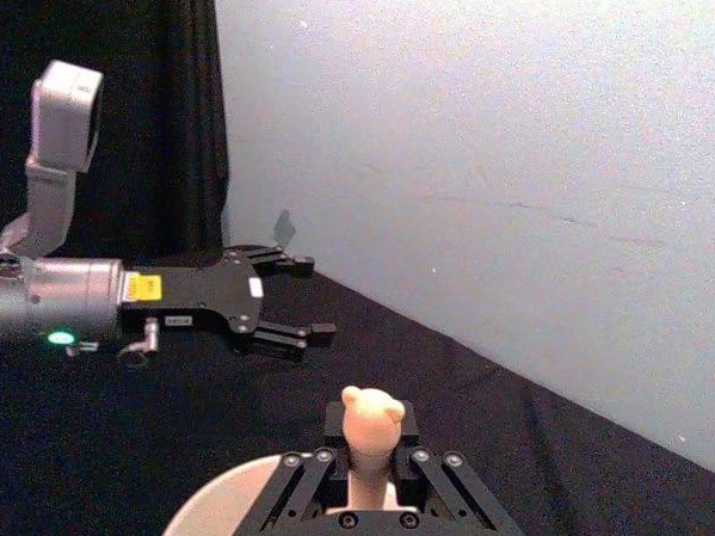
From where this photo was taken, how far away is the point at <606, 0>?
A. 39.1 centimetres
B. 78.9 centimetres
A.
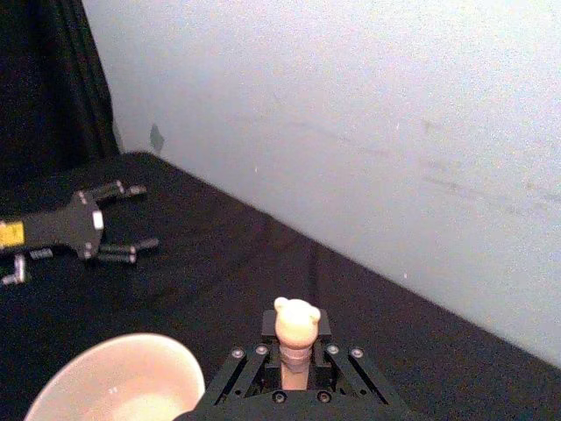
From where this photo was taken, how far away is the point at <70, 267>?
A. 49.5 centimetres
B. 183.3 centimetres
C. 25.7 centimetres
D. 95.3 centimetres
A.
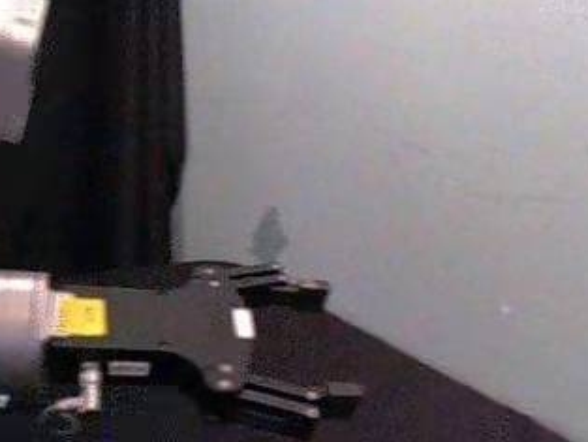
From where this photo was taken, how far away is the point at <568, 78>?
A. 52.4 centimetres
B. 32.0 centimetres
A.
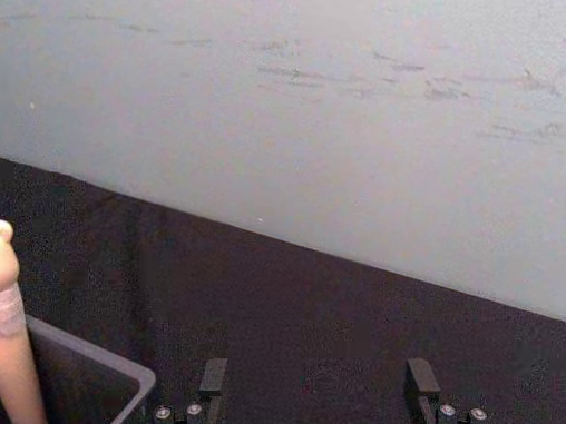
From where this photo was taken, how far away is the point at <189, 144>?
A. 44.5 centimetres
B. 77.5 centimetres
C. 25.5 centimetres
A.
